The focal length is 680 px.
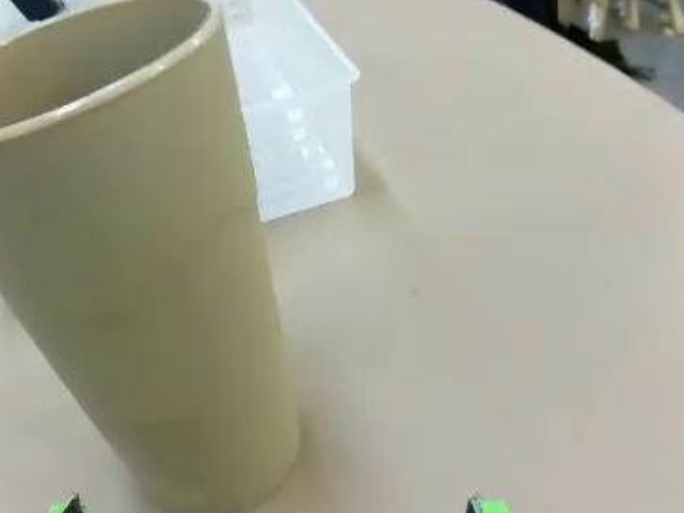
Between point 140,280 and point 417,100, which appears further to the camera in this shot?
point 417,100

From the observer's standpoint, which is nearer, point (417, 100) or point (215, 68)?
point (215, 68)

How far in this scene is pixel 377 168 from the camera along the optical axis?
1.271 ft

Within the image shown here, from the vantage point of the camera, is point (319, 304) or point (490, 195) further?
point (490, 195)

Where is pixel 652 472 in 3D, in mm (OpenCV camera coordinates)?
(109, 72, 213)

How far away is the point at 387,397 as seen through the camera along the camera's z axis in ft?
0.85

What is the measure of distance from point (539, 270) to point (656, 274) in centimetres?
5.5

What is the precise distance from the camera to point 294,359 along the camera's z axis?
0.920 ft

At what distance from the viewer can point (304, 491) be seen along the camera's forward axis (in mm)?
229

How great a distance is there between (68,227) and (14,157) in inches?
0.78

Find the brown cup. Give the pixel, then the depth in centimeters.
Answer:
[121,246], 14.2 centimeters

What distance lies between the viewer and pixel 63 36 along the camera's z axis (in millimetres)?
182

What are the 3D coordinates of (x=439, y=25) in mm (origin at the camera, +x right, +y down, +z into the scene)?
(84, -193, 550)

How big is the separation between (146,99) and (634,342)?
21.4 cm

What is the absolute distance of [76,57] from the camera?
0.19 m

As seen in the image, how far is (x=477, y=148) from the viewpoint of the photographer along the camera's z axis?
38.8 cm

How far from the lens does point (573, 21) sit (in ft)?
7.07

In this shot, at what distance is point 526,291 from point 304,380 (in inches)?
4.09
